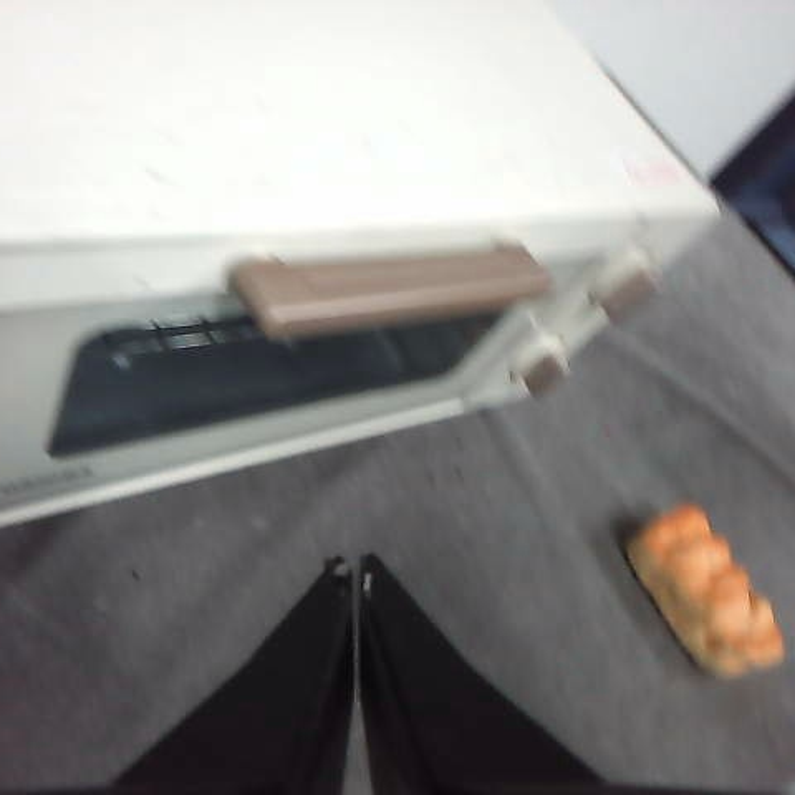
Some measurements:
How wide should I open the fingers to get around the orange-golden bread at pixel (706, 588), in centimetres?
5.7 centimetres
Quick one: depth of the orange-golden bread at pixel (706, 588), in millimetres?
464 millimetres
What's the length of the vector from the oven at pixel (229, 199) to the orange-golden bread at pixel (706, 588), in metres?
0.389 metres
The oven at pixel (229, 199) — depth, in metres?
0.228 metres
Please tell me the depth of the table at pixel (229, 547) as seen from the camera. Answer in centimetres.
38.7 centimetres
